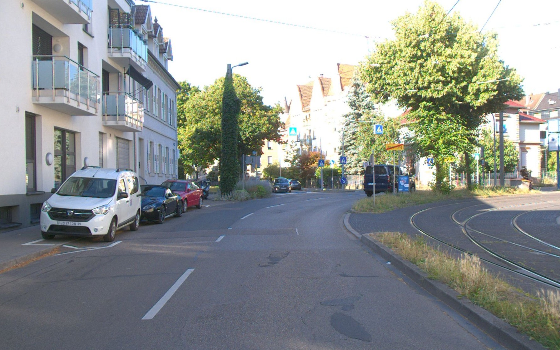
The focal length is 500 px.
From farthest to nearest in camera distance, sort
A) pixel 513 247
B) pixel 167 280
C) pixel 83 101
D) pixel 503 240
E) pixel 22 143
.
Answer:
pixel 83 101 → pixel 22 143 → pixel 503 240 → pixel 513 247 → pixel 167 280

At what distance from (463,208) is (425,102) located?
394 inches

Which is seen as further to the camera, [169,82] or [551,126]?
[551,126]

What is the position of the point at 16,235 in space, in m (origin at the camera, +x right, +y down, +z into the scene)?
(-7.50, 1.65, 14.51)

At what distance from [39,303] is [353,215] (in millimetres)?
13443

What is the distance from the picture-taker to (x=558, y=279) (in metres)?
7.30

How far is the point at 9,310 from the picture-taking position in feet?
22.2

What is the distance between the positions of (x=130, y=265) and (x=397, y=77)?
24.1 meters

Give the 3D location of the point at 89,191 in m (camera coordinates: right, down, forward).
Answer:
(-5.34, 0.44, 14.27)

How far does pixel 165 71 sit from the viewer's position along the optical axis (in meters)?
38.1

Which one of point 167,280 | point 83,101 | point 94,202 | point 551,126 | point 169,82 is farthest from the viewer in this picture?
point 551,126

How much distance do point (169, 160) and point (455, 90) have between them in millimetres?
20275

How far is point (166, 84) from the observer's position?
1447 inches

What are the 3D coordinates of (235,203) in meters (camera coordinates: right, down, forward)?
(-2.61, 1.60, 29.52)

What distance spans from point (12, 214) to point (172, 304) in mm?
10406

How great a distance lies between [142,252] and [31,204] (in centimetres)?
600

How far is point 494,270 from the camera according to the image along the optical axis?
7.19 metres

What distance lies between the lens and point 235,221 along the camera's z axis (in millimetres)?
18244

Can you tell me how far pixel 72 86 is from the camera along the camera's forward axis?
1611 cm

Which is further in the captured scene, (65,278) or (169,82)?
(169,82)

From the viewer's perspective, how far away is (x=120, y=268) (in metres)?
9.51

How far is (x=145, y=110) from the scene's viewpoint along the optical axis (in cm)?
2981

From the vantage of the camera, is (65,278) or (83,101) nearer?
(65,278)
